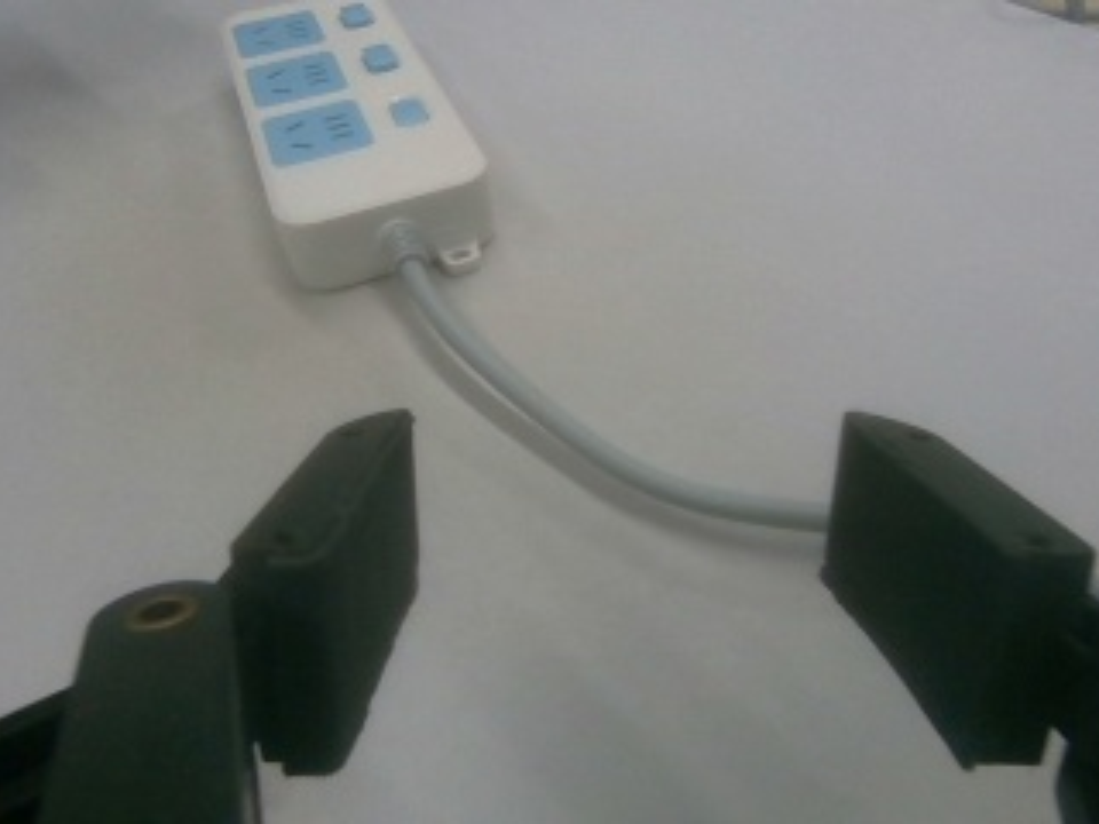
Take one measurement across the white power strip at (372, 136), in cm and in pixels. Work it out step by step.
Physical span ≈ 6.8 cm
Opposite edges: (262, 168), (454, 113)
Apparent span = √((454 - 262)² + (168 - 113)²) = 200 px
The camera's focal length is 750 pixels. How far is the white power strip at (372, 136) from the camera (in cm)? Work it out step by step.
Depth = focal length × physical span / apparent span = 750 × 6.8 / 200 = 25.5 cm
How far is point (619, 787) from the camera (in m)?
0.15
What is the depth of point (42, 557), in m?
0.19
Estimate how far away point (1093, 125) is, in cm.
30.0
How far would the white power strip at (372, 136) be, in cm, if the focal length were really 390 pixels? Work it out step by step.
Depth = focal length × physical span / apparent span = 390 × 6.8 / 200 = 13.3 cm
